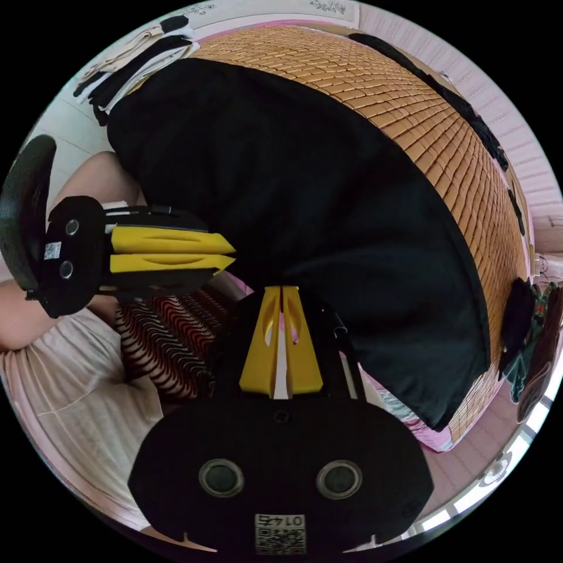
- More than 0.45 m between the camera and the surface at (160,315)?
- No.
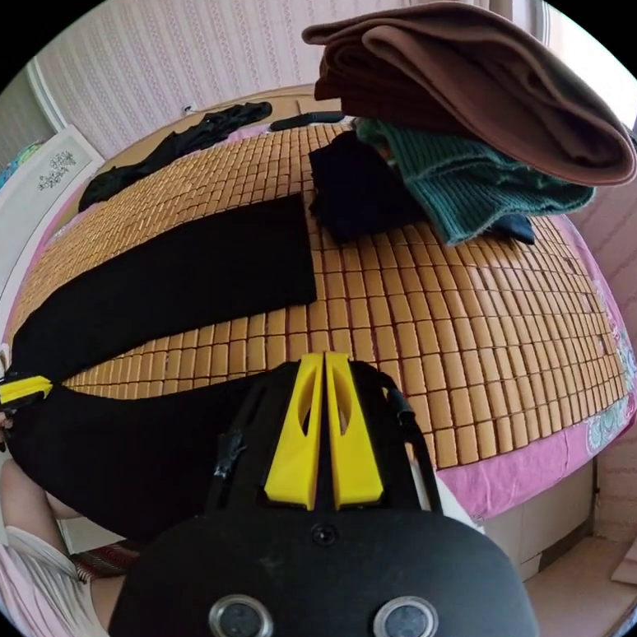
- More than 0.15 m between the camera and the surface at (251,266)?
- Yes.
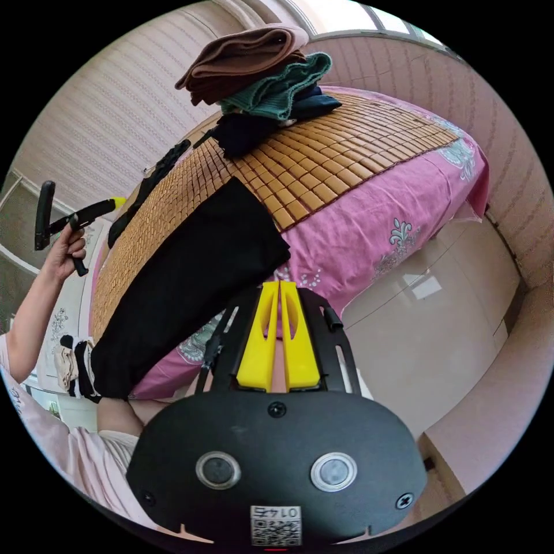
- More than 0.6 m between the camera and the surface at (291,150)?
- No.
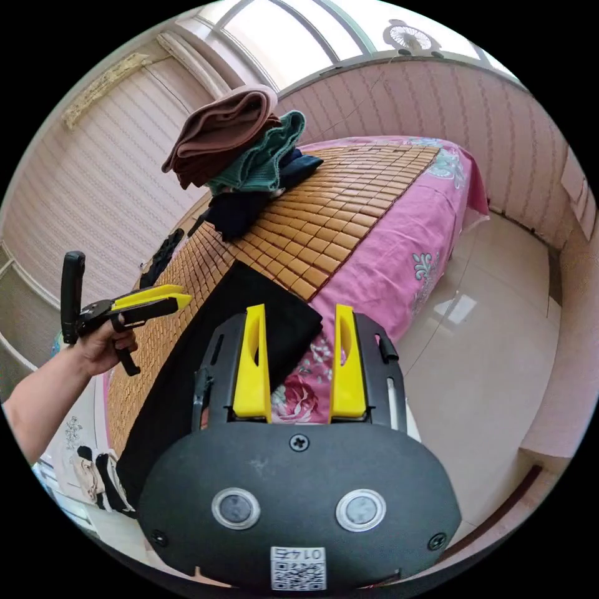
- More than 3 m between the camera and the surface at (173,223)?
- No.
